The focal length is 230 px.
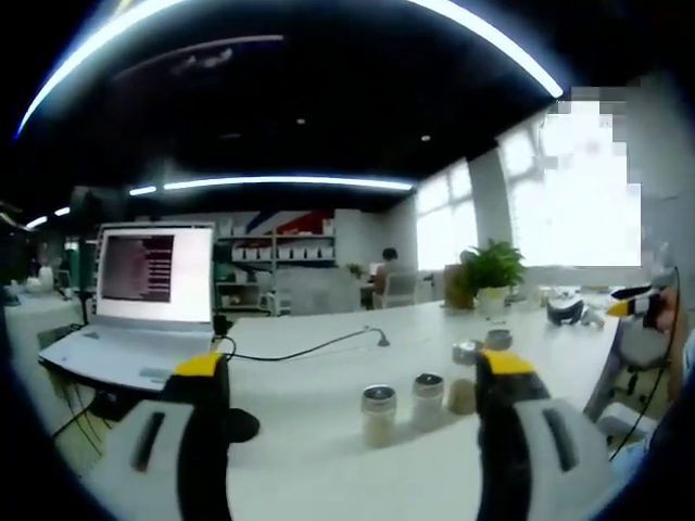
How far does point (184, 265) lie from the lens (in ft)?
1.30

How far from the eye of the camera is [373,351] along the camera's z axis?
0.64 meters

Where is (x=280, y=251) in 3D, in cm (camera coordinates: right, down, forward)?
(-173.2, -13.0, 518.6)

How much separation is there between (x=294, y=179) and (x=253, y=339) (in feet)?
11.36

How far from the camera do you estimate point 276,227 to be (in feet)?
17.41

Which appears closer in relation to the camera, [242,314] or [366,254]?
[242,314]

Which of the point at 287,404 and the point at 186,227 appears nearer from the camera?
the point at 287,404

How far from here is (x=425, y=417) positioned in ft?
0.84

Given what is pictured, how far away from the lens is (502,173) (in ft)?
7.89

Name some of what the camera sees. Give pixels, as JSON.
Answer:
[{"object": "open laptop", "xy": [141, 293]}]

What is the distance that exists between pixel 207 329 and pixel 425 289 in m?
3.00

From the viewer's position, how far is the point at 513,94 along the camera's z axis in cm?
164.8

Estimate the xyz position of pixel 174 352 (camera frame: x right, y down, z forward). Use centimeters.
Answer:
(-29.8, 15.9, 26.3)

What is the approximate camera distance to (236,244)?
4886 millimetres

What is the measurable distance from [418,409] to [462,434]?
8.5cm

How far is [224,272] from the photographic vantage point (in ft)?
11.56

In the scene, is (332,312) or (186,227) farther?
(332,312)

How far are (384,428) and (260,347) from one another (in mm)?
541
